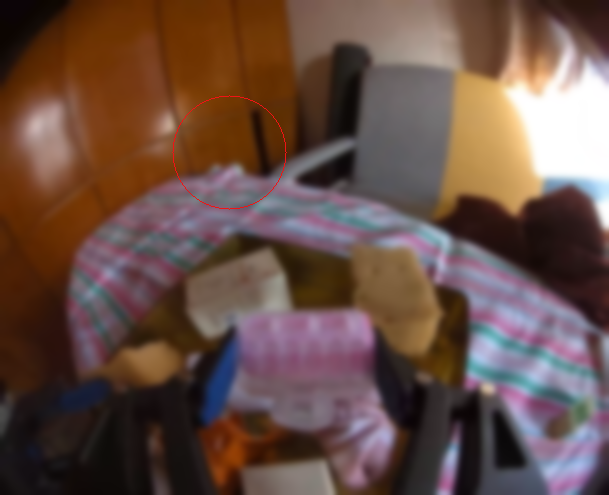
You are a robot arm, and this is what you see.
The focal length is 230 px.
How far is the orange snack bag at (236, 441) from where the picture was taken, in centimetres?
Depth: 10.7 centimeters.
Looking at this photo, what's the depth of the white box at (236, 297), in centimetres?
Maybe 20.4 centimeters.
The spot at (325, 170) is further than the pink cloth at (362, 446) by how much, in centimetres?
It's 94.7 centimeters farther away.
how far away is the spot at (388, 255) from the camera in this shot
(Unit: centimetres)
17.9 centimeters, roughly.
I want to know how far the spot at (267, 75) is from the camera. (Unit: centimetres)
That's 89.0 centimeters.
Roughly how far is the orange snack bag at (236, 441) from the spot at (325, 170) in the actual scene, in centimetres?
~111.2 centimeters
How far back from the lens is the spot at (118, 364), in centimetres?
12.3 centimeters from the camera.
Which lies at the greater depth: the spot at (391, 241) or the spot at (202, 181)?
Probably the spot at (202, 181).
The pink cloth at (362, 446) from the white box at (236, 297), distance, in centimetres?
15.7 centimeters or so.
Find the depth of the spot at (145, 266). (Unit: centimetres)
33.6 centimeters.
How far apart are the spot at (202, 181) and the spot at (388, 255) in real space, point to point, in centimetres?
Just about 58.2 centimeters.
